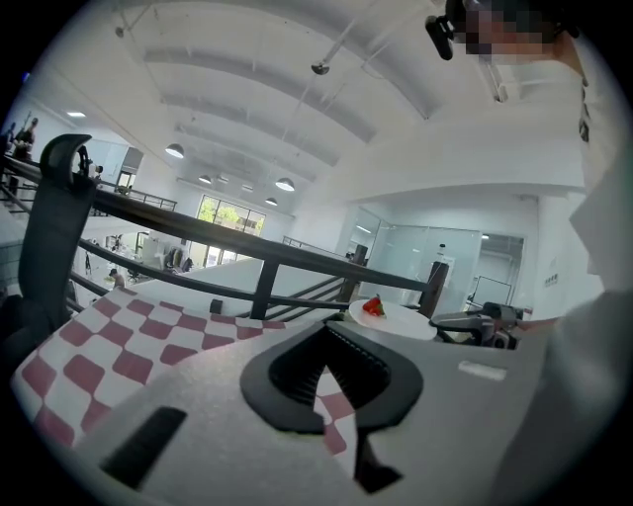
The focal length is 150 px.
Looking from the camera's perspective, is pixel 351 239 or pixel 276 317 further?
pixel 351 239

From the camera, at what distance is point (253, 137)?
3.712 meters

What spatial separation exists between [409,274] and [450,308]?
54.46 inches

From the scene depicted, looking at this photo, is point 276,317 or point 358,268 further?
point 276,317

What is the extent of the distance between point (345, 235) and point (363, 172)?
1624mm

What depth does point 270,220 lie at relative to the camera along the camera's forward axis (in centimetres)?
602.8

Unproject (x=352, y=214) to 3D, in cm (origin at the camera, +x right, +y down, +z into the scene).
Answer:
(88.0, -99.4, 388.9)

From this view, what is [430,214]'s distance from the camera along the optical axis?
11.288 feet

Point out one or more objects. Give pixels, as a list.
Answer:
- plate [402,319]

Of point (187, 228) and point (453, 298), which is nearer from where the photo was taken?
point (187, 228)

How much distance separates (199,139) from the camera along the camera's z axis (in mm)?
3515

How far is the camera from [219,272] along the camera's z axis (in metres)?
1.785

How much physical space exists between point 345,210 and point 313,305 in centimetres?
348.3

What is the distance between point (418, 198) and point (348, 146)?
259.8 cm

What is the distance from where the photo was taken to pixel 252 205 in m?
5.880

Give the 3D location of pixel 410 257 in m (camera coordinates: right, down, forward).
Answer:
(2.544, 0.152, 3.806)

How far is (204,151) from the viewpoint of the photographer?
13.675 ft

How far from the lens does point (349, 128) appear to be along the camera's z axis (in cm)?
280.8
